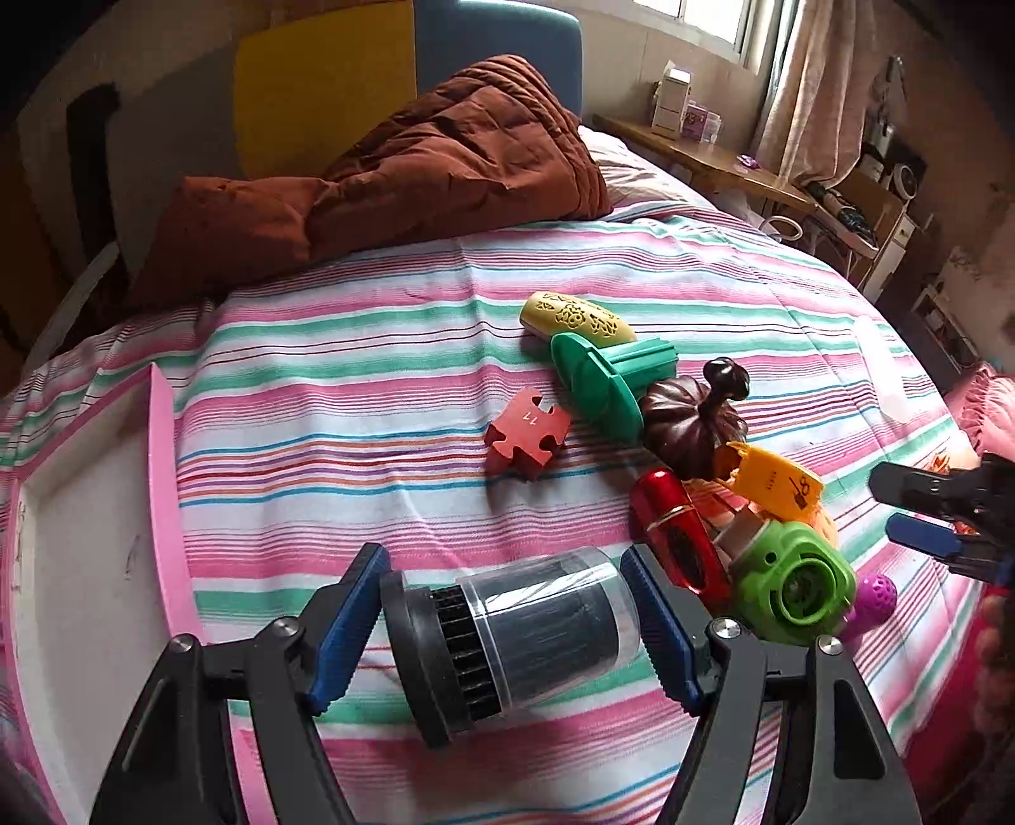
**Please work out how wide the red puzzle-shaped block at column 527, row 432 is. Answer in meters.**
0.033 meters

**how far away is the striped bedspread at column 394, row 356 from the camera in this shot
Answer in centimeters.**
22.4 centimeters

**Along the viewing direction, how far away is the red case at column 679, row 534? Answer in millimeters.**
155 millimeters

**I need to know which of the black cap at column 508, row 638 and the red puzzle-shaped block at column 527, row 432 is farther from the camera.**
The red puzzle-shaped block

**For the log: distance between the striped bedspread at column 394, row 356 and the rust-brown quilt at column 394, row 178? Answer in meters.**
0.171 meters

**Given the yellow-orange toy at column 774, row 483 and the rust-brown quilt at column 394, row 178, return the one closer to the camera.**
The yellow-orange toy

